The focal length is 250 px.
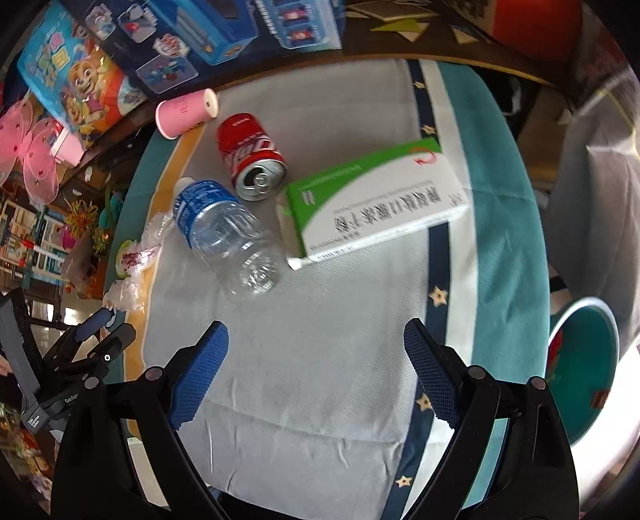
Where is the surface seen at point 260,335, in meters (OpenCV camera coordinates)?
(-0.051, 0.072, 0.215)

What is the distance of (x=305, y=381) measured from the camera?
194 mm

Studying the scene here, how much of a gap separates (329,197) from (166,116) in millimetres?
302

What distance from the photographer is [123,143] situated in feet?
1.76

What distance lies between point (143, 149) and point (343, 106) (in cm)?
68.4

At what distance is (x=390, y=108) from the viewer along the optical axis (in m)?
0.24

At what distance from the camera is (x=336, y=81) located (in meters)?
0.28

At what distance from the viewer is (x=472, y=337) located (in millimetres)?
168

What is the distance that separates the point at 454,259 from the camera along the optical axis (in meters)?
0.19

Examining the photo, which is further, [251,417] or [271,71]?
[271,71]

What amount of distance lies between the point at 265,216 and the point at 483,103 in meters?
0.32

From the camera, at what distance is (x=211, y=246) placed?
0.18 metres

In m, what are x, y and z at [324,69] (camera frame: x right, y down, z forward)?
(0.012, -0.284, 0.291)

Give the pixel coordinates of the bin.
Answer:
(580, 368)

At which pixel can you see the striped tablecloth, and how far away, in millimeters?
(320, 380), 191 millimeters

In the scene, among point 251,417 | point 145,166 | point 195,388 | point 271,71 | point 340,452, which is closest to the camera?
point 195,388

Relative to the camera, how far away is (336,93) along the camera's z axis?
0.891ft

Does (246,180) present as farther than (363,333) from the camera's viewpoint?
Yes

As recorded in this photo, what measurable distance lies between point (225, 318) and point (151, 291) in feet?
0.43
